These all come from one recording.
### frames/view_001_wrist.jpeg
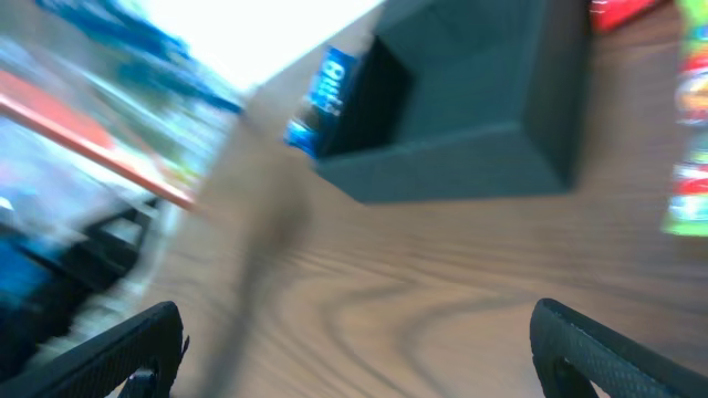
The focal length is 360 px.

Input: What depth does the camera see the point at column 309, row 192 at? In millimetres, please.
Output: It's 487 millimetres away.
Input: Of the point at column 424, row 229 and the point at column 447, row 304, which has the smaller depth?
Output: The point at column 447, row 304, it seems.
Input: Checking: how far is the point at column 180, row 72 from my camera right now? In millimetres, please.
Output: I'd say 974 millimetres.
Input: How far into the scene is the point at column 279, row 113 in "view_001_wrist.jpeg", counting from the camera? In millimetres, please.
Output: 760 millimetres from the camera.
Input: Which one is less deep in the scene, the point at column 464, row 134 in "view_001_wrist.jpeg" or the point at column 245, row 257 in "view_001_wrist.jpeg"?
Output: The point at column 464, row 134 in "view_001_wrist.jpeg", by the look of it.
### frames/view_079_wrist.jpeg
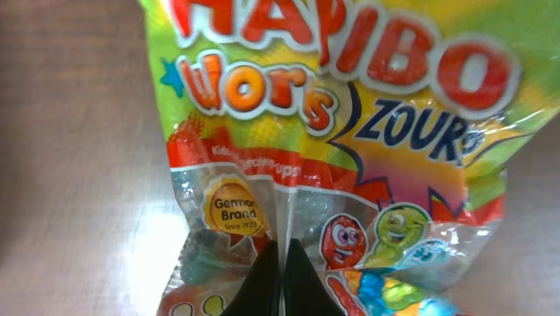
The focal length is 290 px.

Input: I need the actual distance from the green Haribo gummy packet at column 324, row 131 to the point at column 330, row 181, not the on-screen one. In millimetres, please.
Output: 18 millimetres or so.
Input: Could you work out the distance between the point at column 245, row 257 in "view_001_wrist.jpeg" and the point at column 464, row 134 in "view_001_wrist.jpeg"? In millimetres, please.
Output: It's about 407 millimetres.
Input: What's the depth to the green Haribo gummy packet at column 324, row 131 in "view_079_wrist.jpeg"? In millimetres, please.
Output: Around 105 millimetres.
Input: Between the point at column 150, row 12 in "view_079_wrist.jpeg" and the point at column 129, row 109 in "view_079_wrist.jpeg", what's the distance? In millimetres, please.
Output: About 36 millimetres apart.
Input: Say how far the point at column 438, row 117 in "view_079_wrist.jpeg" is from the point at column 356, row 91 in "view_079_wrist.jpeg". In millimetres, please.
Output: About 34 millimetres, straight-line.
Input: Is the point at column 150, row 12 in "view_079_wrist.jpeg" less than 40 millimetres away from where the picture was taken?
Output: No.
